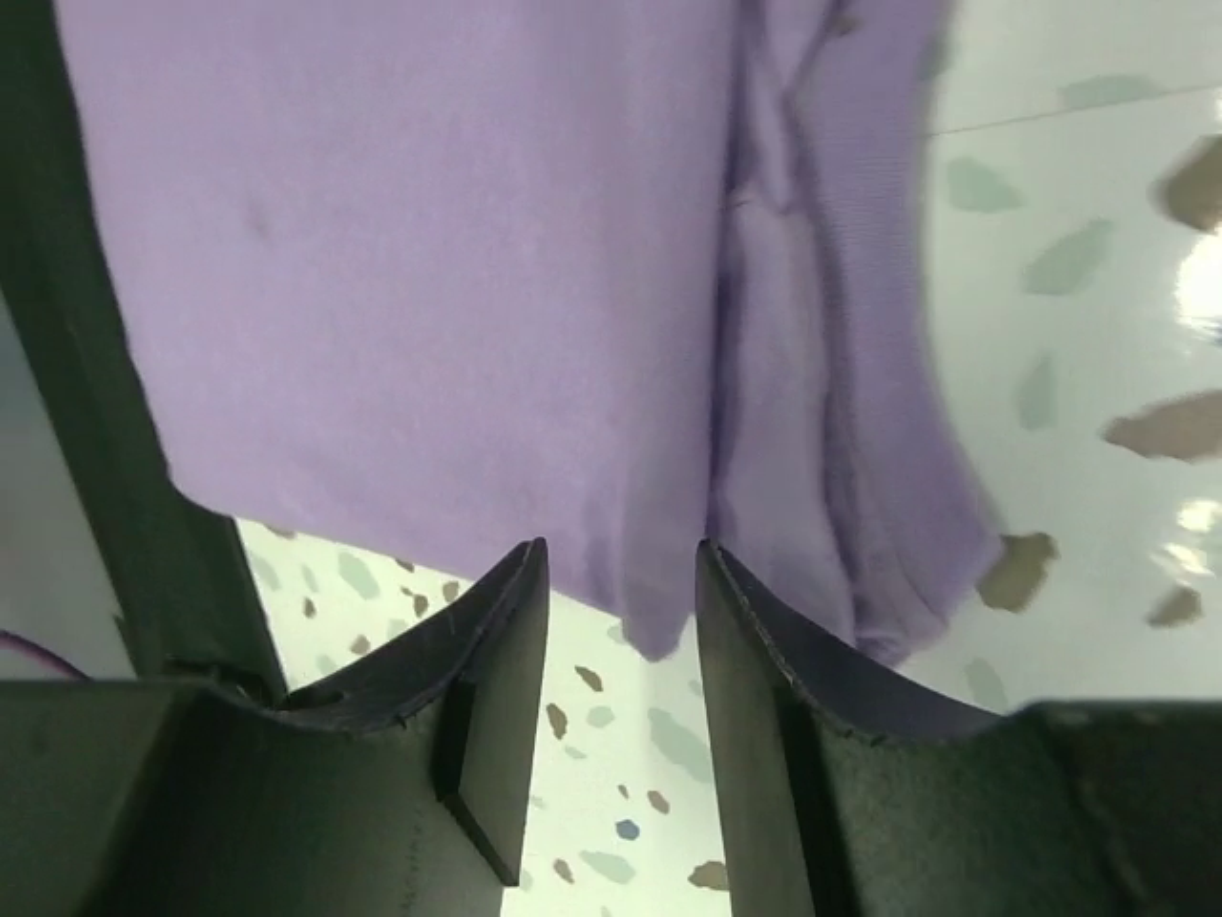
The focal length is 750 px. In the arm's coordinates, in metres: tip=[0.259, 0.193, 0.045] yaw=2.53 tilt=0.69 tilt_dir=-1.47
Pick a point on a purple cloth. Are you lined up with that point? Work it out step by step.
Purple cloth: at (426, 243)
Spot straight below the gripper: (658, 525)
Error right in the image ≈ -0.064 m
Error up in the image ≈ 0.056 m
Image right, in the arm's axes = (cos(yaw), sin(yaw)) = (cos(2.53), sin(2.53)) = (-0.819, 0.574)
Image up, in the arm's axes = (-sin(yaw), cos(yaw)) = (-0.574, -0.819)
Move = error right * image right + error up * image up = -0.064 * (-0.819, 0.574) + 0.056 * (-0.574, -0.819) = (0.020, -0.083) m
Goal = tip + move = (0.259, 0.193) + (0.020, -0.083) = (0.279, 0.110) m
Distance to move = sqrt(0.020^2 + (-0.083)^2) = 0.085 m
Lined up (within 0.02 m)? 0.085 >= 0.02, so no
